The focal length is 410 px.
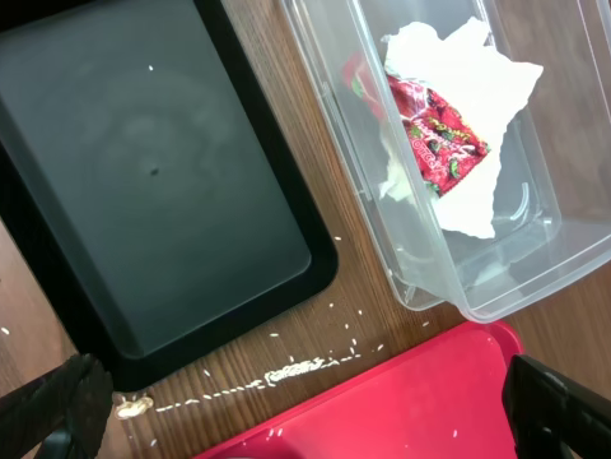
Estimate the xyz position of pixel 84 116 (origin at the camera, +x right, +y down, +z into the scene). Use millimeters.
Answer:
(-160, -82, 298)

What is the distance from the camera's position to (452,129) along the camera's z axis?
33.2 centimetres

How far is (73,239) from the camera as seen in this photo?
0.299 metres

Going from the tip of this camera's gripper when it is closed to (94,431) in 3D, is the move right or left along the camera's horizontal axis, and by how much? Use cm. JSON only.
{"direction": "left", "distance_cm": 4.6}

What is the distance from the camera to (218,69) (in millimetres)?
320

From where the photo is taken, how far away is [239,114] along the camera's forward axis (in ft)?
1.069

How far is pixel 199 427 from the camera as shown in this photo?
1.072ft

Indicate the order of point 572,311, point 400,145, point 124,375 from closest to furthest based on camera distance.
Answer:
point 400,145 < point 124,375 < point 572,311

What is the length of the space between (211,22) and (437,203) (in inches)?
9.21

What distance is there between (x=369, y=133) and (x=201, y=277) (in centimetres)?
17.7

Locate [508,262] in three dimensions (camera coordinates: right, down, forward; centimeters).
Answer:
(18.9, 3.0, 38.3)

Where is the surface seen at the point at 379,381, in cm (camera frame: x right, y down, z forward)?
(6.6, 13.4, 36.3)

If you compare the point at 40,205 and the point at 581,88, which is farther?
the point at 581,88

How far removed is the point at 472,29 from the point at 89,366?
1.246ft

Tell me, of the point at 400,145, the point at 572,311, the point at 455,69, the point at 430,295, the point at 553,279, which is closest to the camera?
the point at 400,145

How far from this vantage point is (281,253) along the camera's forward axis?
0.338 m

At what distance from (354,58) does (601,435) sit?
0.850 ft

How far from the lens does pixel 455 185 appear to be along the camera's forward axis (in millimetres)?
348

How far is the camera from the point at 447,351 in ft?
1.245

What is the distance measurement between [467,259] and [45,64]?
0.374 metres

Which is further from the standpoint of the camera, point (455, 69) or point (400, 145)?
point (455, 69)

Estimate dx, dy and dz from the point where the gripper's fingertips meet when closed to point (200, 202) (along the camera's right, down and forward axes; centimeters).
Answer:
(-8.1, -5.5, 22.5)

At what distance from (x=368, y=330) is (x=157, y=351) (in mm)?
175

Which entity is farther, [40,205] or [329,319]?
[329,319]

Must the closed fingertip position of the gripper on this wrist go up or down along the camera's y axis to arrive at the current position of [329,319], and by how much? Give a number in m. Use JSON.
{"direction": "down", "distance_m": 0.042}

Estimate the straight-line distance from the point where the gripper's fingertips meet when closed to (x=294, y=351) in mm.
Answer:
259

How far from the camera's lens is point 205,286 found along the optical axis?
32.4 cm
